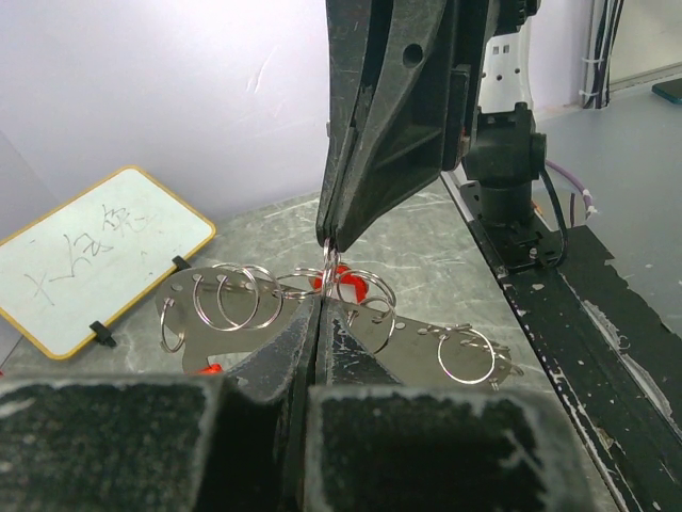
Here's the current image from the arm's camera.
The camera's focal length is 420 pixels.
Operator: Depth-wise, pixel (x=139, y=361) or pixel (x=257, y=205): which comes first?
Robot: pixel (x=139, y=361)
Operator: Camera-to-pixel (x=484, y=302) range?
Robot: approx. 0.457 m
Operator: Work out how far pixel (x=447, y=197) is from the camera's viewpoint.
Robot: approx. 0.631 m
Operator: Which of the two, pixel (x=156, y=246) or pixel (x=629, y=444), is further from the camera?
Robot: pixel (x=156, y=246)
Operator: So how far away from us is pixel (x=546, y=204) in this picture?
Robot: approx. 0.549 m
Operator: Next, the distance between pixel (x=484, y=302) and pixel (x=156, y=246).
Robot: approx. 0.496 m
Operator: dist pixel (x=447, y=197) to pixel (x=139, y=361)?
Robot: approx. 0.488 m
